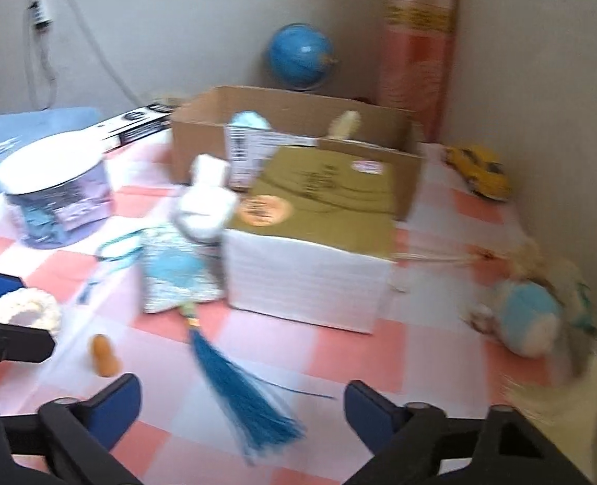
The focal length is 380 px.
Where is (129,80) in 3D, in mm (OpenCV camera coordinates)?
(-639, -667, 1346)

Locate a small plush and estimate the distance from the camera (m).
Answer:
(528,316), 0.205 m

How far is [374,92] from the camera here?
1.26 metres

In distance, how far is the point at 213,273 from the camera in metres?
0.24

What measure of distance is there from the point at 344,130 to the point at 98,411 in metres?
0.35

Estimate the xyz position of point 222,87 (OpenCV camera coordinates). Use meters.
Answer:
(-0.083, -0.185, 0.429)

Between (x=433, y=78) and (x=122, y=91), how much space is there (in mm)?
1174

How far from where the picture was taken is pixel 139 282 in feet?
0.83

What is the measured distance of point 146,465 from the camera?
149 mm

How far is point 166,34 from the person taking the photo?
1224 mm

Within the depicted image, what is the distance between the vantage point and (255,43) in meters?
1.22

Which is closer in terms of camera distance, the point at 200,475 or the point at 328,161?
the point at 200,475

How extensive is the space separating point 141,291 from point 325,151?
0.17 m

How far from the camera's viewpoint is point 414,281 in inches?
10.90

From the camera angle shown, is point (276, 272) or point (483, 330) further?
point (483, 330)

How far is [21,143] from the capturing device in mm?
695

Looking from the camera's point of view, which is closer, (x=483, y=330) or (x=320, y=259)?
(x=320, y=259)

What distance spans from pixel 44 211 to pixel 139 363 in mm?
159

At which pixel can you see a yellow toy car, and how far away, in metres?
[479, 170], 0.409 metres
